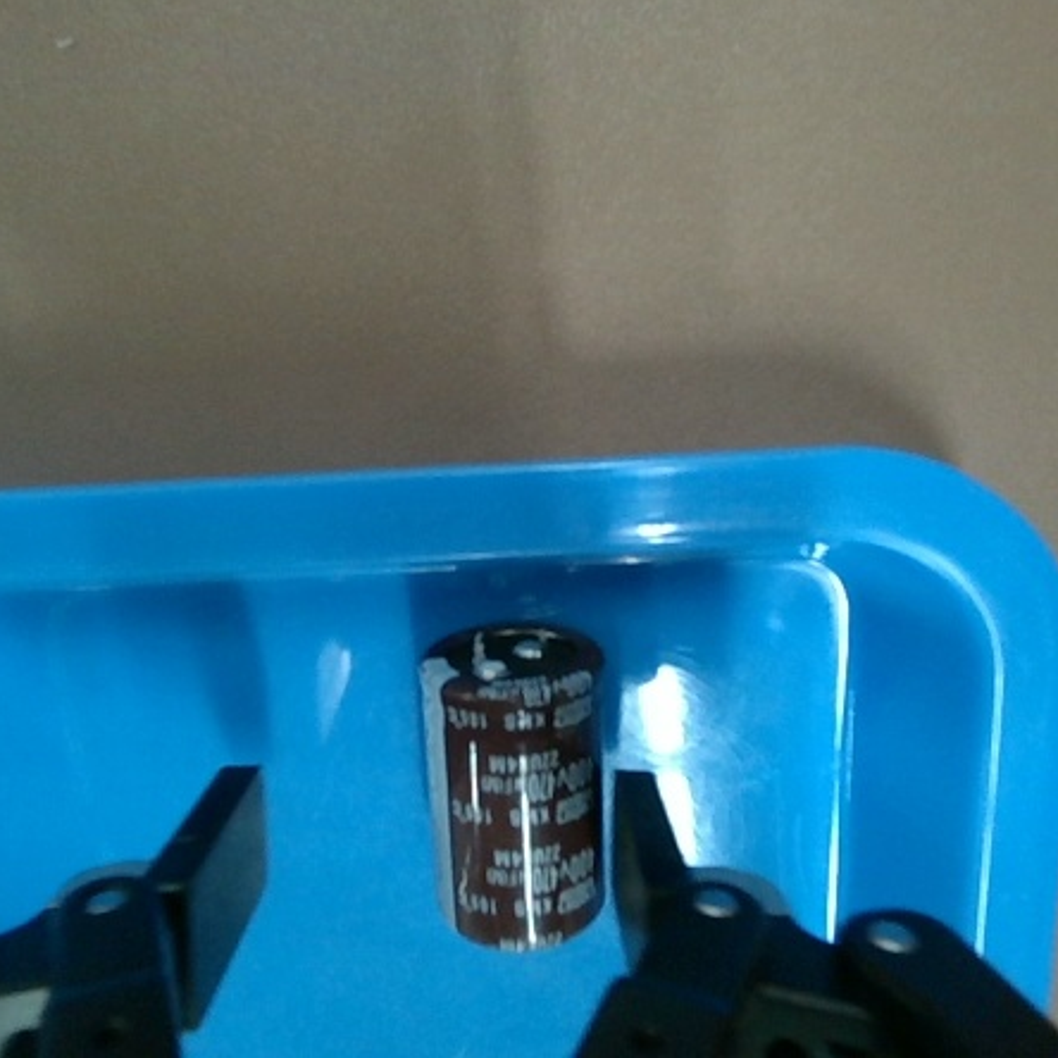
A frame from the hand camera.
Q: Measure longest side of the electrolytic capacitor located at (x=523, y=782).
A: Probably 0.052 metres.
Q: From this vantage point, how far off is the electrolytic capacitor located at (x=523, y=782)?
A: It's about 0.141 metres away.
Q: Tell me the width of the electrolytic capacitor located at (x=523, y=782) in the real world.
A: My estimate is 0.027 metres.
